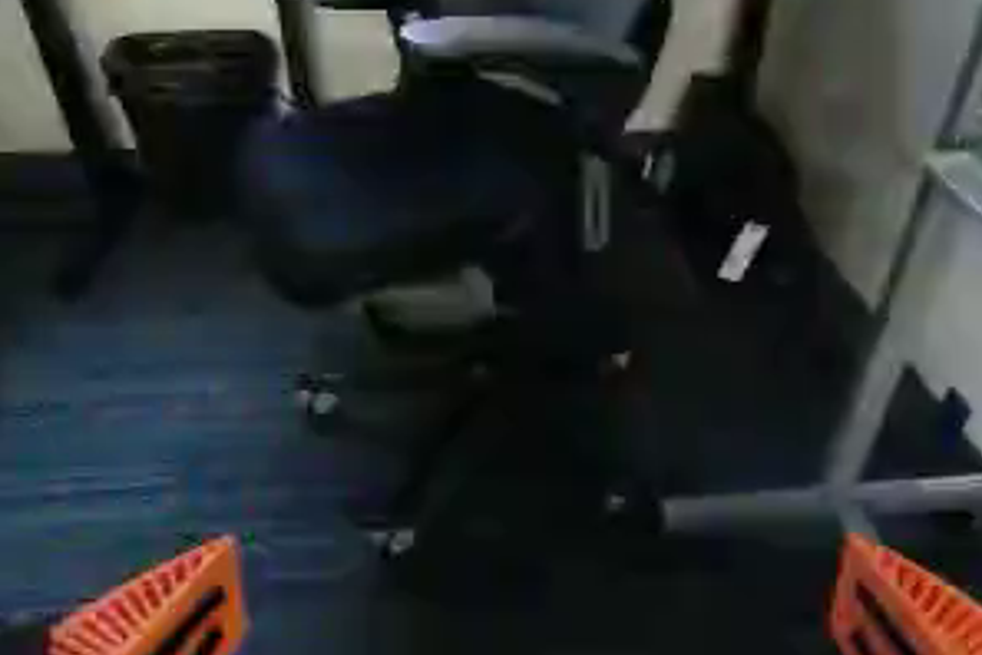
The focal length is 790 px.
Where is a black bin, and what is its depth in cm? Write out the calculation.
Pixel: (196, 90)
Edges: (190, 34), (190, 213)
Apparent span = 213 - 34 = 179 px
Real span ≈ 42.9 cm
Distance = focal length · real span / apparent span = 790 · 42.9 / 179 = 189.3 cm
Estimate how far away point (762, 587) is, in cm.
119.7
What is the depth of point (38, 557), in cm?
122.9
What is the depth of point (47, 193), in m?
2.131
